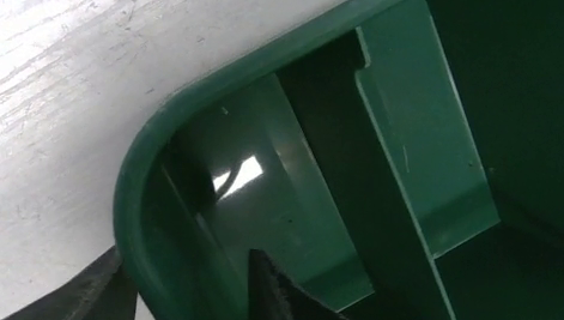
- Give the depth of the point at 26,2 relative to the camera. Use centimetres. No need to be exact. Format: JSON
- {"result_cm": 16}
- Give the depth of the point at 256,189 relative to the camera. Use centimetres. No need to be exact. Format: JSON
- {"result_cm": 19}
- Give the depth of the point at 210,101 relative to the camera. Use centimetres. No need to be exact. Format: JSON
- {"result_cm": 10}
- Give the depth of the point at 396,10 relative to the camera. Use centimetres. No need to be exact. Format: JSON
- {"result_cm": 19}
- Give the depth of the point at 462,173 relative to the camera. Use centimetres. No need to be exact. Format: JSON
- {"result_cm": 22}
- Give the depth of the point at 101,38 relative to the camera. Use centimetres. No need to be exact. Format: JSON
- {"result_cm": 17}
